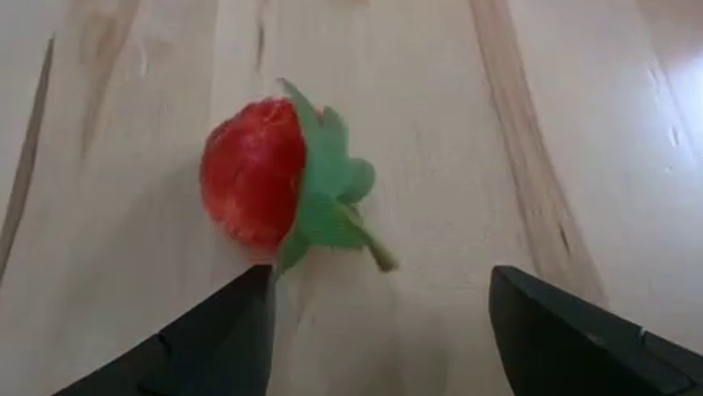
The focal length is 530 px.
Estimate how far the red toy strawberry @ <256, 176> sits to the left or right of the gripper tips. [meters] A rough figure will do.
To be in line with the red toy strawberry @ <256, 176>, the fingertips should slide 0.03 meters to the left.
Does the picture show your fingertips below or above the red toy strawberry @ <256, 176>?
In the picture, the fingertips are below the red toy strawberry @ <256, 176>.
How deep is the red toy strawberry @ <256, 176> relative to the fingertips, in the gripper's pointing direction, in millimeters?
To be level with the red toy strawberry @ <256, 176>, the gripper must still advance 9 millimeters.
